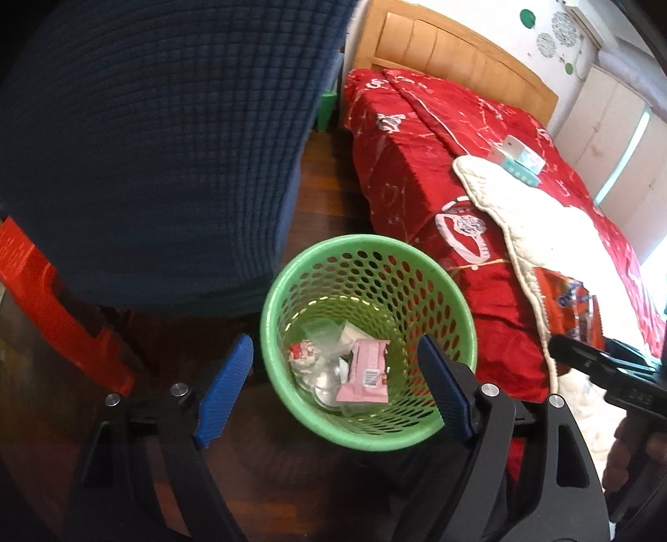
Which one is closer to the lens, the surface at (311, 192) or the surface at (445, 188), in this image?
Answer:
The surface at (445, 188).
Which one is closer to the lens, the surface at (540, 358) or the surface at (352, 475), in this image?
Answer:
The surface at (540, 358).
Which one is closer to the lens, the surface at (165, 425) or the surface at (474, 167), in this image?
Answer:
The surface at (165, 425).
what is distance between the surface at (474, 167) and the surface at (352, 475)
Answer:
Approx. 79.9 cm.
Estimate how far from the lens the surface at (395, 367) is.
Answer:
Approx. 46.6 cm.
